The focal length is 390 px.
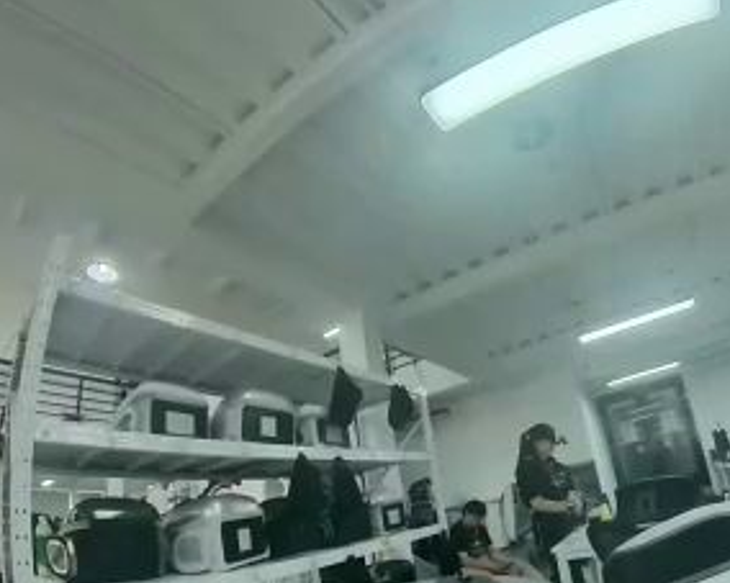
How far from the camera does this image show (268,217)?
96.50 inches

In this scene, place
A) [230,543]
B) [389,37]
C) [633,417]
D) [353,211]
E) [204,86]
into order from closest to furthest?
[230,543] → [389,37] → [204,86] → [353,211] → [633,417]

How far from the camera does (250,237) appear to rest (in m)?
2.512

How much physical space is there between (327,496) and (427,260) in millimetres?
2010

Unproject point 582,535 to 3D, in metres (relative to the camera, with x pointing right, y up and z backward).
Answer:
(1.326, -1.493, -1.829)

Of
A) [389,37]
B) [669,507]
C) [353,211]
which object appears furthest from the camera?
[353,211]

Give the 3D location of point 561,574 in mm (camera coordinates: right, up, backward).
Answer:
(1021, -1501, -1528)

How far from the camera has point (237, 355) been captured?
1598mm

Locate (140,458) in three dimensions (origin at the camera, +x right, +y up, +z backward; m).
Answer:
(-0.827, -0.544, -1.255)

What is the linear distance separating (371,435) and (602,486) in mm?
4027

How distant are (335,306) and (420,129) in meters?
1.413

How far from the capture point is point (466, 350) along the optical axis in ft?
14.432

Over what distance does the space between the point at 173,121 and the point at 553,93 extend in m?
1.794

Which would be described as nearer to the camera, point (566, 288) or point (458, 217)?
point (458, 217)

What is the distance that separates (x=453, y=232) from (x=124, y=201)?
196.2 centimetres

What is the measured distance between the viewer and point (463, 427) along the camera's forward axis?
5.351 m

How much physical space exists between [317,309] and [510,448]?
374.1 cm

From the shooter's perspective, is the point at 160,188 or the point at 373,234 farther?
the point at 373,234

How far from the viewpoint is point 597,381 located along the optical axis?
5.241 metres

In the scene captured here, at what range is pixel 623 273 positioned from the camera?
310.7 centimetres

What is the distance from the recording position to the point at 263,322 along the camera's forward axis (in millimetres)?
4260

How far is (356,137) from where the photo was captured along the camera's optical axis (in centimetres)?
202.6
